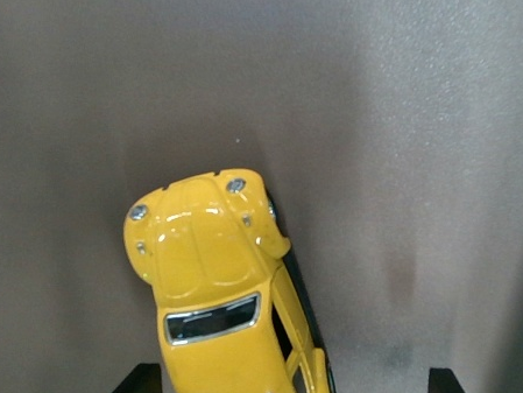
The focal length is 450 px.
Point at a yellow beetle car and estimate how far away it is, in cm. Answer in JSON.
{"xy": [241, 339], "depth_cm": 13.3}
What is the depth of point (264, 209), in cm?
14.0
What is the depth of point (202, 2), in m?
0.136
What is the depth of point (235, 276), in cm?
13.6
